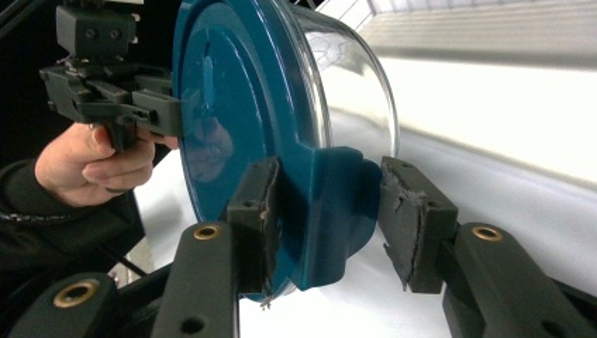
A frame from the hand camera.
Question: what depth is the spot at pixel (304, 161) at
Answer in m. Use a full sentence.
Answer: The distance from the camera to the spot at pixel (304, 161) is 0.085 meters.

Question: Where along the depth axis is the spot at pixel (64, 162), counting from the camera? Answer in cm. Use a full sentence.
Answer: In this image, the depth of the spot at pixel (64, 162) is roughly 26.2 centimeters.

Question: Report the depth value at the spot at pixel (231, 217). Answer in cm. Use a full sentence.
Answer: Along the camera's viewing axis, the spot at pixel (231, 217) is 6.8 centimeters out.

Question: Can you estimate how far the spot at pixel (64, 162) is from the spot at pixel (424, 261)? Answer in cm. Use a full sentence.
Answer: The real-world distance between the spot at pixel (424, 261) and the spot at pixel (64, 162) is approximately 30.1 centimeters.

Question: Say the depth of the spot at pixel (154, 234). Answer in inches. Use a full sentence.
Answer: Measured from the camera, the spot at pixel (154, 234) is 15.7 inches away.

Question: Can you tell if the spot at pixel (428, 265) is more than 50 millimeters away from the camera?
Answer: Yes

